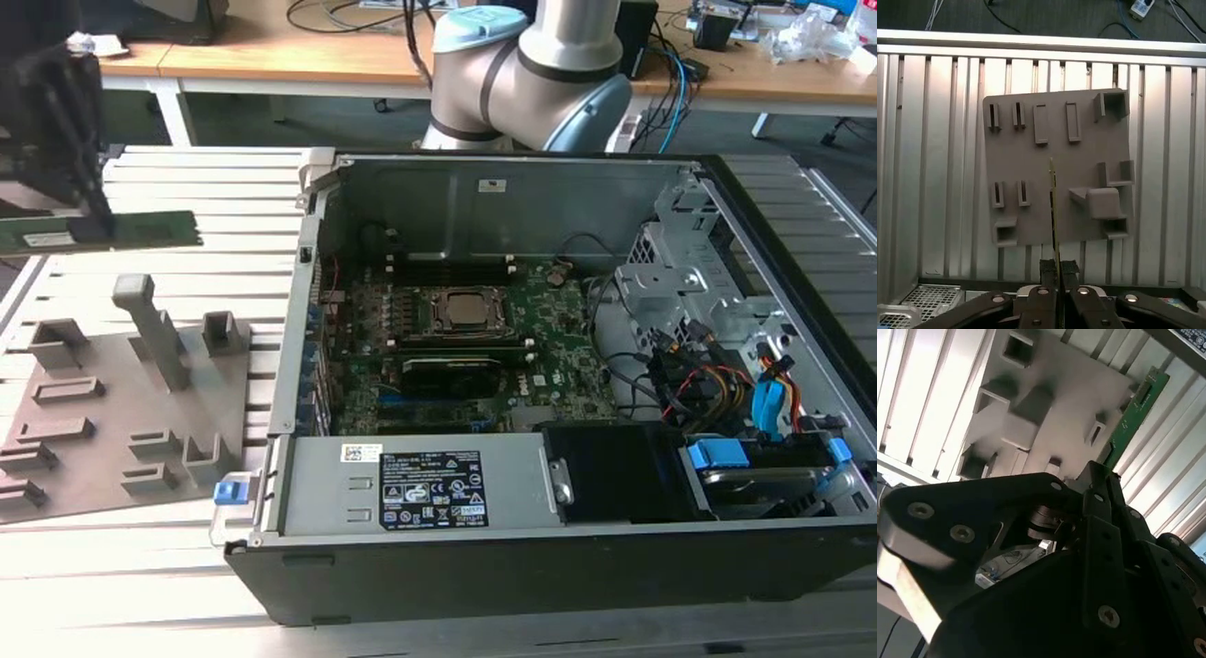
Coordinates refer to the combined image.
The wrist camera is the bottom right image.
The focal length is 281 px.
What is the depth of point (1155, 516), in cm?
45.7
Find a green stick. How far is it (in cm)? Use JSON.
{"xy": [1135, 410], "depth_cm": 16.2}
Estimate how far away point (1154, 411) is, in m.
0.370
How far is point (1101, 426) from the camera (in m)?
0.352
